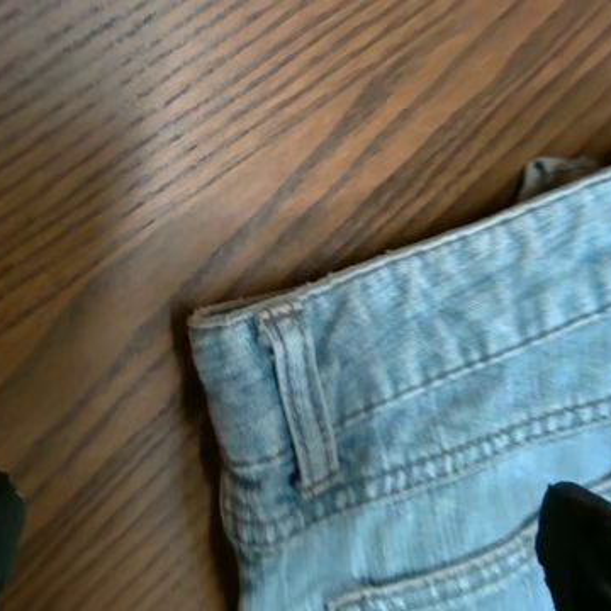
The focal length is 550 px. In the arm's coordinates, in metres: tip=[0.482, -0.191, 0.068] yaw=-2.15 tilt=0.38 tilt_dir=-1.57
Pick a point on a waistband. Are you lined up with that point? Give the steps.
Waistband: at (318, 353)
Spot straight below the gripper: (215, 394)
Error right in the picture ≈ 0.028 m
Error up in the picture ≈ 0.009 m
Picture right, in the arm's axes = (cos(yaw), sin(yaw)) = (cos(-2.15), sin(-2.15)) = (-0.547, -0.837)
Picture up, in the arm's axes = (-sin(yaw), cos(yaw)) = (0.837, -0.547)
Move = error right × picture right + error up × picture up = 0.028 × (-0.547, -0.837) + 0.009 × (0.837, -0.547) = (-0.008, -0.028) m
Target = tip + move = (0.482, -0.191) + (-0.008, -0.028) = (0.474, -0.219) m
Distance to move = √((-0.008)² + (-0.028)²) = 0.029 m
Lined up (within 0.02 m)? 0.029 ≥ 0.02, so no
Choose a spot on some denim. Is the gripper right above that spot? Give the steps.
Denim: at (574, 345)
Spot straight below the gripper: (215, 394)
Error right in the picture ≈ 0.113 m
Error up in the picture ≈ 0.004 m
Picture right, in the arm's axes = (cos(yaw), sin(yaw)) = (cos(-2.15), sin(-2.15)) = (-0.547, -0.837)
Picture up, in the arm's axes = (-sin(yaw), cos(yaw)) = (0.837, -0.547)
Move = error right × picture right + error up × picture up = 0.113 × (-0.547, -0.837) + 0.004 × (0.837, -0.547) = (-0.058, -0.097) m
Target = tip + move = (0.482, -0.191) + (-0.058, -0.097) = (0.424, -0.288) m
Distance to move = √((-0.058)² + (-0.097)²) = 0.113 m
Lined up (within 0.02 m)? 0.113 ≥ 0.02, so no
